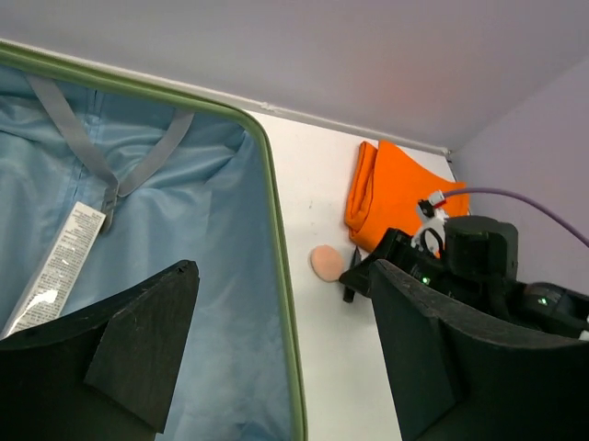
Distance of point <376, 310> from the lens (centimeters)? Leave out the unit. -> 13.9
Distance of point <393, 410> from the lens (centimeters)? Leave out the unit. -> 50.9
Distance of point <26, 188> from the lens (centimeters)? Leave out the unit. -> 38.9
